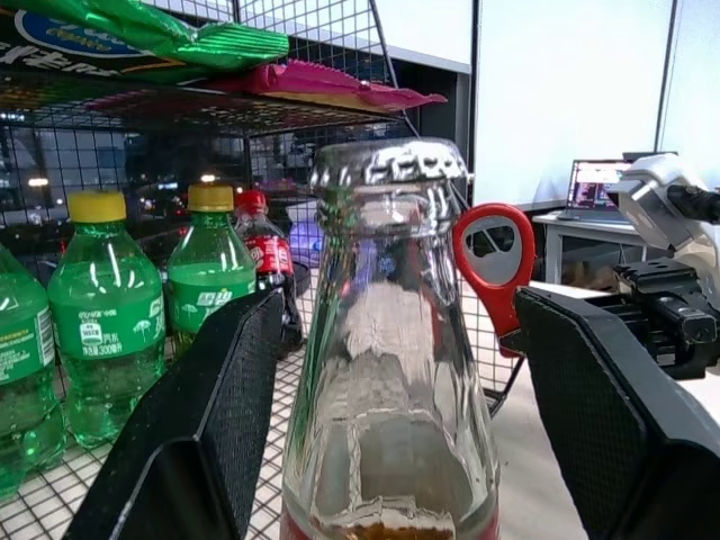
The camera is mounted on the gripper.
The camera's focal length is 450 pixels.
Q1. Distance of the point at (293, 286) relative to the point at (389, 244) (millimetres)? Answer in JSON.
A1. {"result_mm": 313}

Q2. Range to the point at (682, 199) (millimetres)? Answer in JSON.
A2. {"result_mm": 201}

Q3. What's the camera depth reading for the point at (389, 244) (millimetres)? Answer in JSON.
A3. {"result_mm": 90}

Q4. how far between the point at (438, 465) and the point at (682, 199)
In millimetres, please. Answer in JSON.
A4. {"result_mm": 186}

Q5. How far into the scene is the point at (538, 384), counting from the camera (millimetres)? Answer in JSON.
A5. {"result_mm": 95}

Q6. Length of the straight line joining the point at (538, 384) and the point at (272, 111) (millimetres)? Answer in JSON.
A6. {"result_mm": 243}

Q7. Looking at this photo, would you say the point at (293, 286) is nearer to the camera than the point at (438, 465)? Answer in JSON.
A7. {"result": false}

